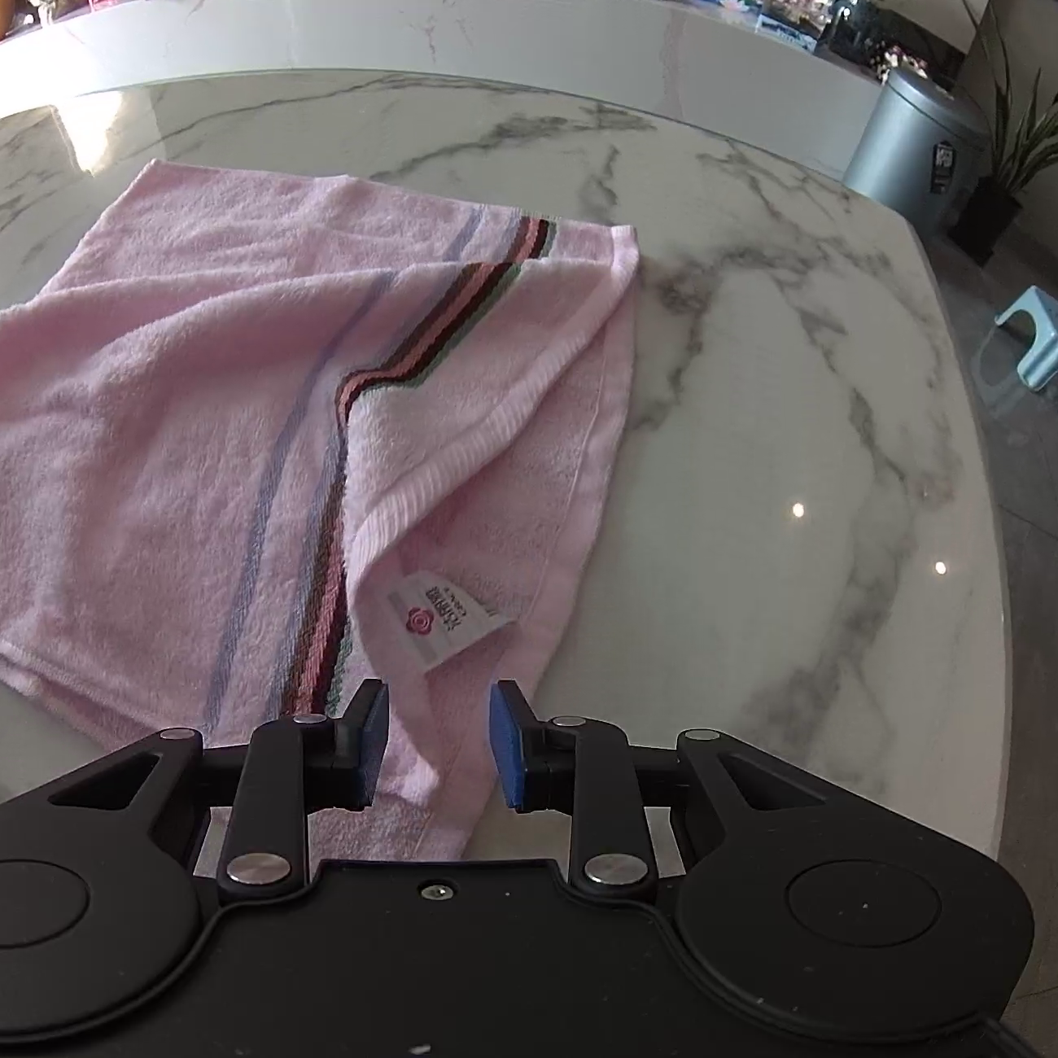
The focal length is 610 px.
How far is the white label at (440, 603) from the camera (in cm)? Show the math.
Real span ≈ 3.0 cm
Edge pixels: (421, 570), (466, 647)
Span in the image = √((466 − 421)² + (647 − 570)²) = 89 px
Depth = focal length × real span ÷ span in the image = 610 × 3.0 ÷ 89 = 20.6 cm
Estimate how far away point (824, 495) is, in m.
0.243
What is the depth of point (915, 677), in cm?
20.7
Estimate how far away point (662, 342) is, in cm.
27.7
